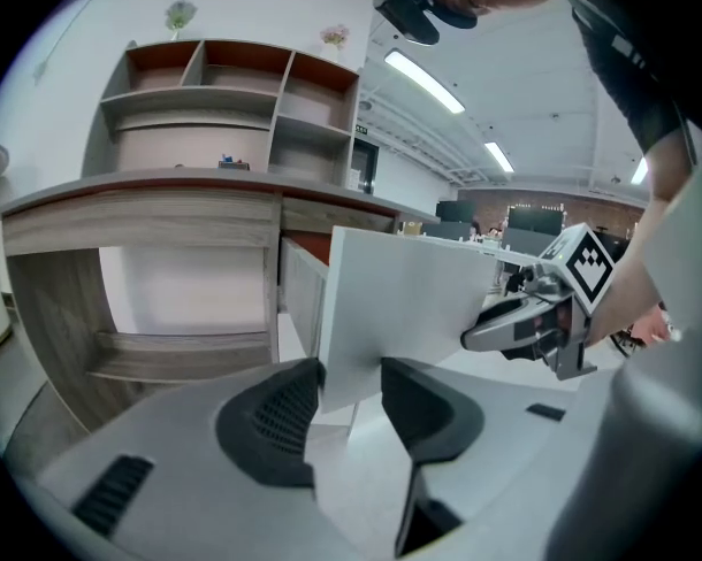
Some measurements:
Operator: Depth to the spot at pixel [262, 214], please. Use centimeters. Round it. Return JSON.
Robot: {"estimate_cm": 19}
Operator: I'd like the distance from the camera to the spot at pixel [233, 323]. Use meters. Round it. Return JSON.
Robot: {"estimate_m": 0.44}
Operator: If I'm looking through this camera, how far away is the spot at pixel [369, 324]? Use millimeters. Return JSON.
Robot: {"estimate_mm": 89}
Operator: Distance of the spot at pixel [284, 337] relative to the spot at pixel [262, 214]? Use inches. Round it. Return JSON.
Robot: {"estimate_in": 7}
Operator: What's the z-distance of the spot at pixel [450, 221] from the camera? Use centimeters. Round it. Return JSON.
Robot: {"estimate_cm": 203}
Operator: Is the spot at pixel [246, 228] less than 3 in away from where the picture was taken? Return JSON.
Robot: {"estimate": false}
